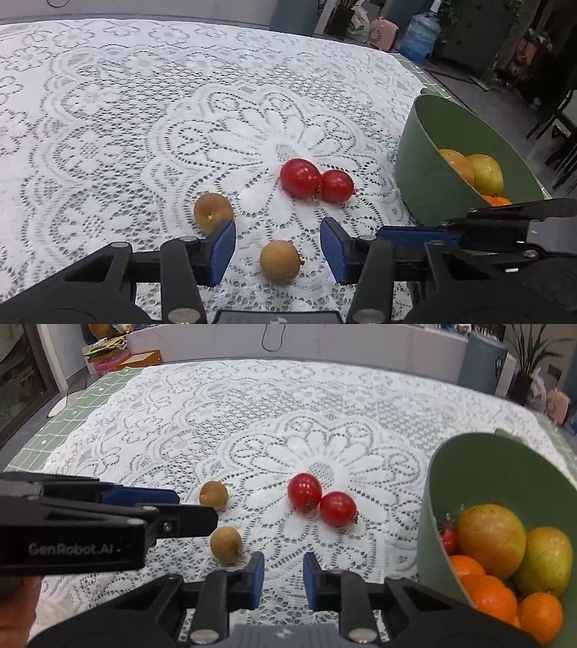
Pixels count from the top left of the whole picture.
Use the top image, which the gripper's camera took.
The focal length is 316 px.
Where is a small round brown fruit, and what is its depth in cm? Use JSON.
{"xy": [280, 262], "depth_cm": 18.8}
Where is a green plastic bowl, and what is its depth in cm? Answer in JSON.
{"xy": [423, 164], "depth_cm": 25.1}
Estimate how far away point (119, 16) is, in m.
1.353
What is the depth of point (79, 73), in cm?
28.9
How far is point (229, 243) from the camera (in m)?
0.128
